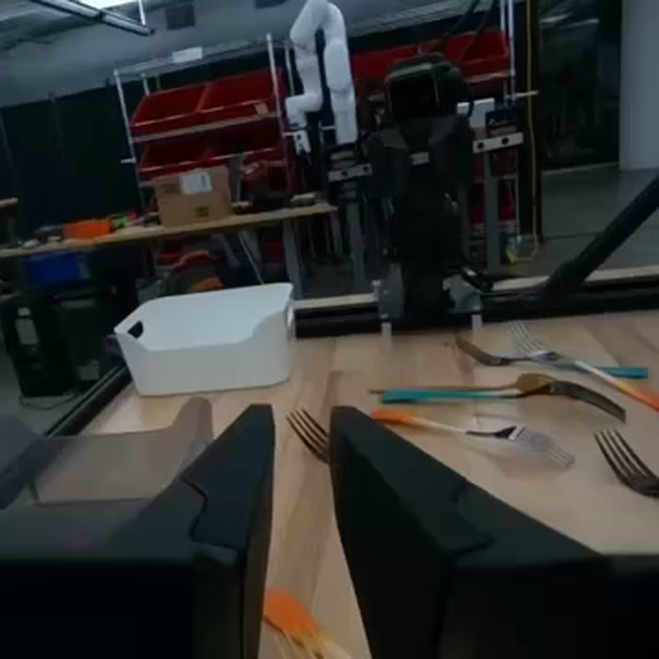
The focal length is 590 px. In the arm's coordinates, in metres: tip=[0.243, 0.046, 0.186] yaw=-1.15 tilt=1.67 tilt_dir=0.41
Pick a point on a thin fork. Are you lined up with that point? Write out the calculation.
Thin fork: pixel (312, 432)
Where the gripper would land if it went straight down: below the picture
Gap right in the picture ≈ 0.012 m
Gap up in the picture ≈ 0.388 m
Picture right, in the arm's axes = (cos(yaw), sin(yaw)) = (cos(-1.15), sin(-1.15)) = (0.408, -0.913)
Picture up, in the arm's axes = (-sin(yaw), cos(yaw)) = (0.913, 0.408)
Move = gap right * picture right + gap up * picture up = 0.012 * (0.408, -0.913) + 0.388 * (0.913, 0.408) = (0.359, 0.147) m
Target = tip + move = (0.243, 0.046) + (0.359, 0.147) = (0.602, 0.193) m
Distance to move = sqrt(0.359^2 + 0.147^2) = 0.388 m
Lined up (within 0.02 m)? 0.388 >= 0.02, so no
